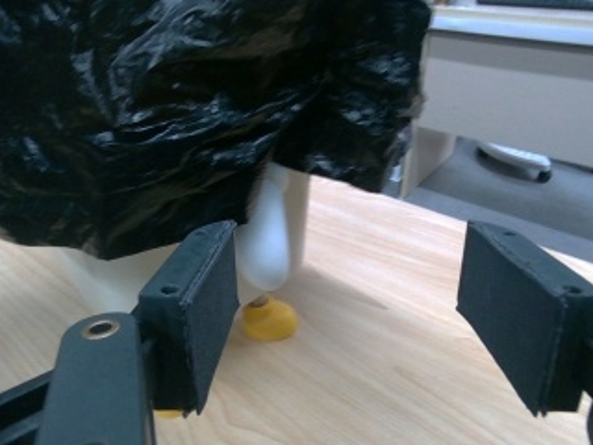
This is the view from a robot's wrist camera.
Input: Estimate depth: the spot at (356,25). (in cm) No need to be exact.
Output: 15 cm.
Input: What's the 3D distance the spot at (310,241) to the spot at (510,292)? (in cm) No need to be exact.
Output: 37 cm.
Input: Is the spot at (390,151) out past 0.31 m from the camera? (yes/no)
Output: No.
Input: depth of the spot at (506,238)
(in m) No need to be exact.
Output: 0.09 m.
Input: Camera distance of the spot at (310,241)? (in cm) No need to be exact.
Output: 45 cm.
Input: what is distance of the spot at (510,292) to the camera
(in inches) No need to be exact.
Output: 3 in.
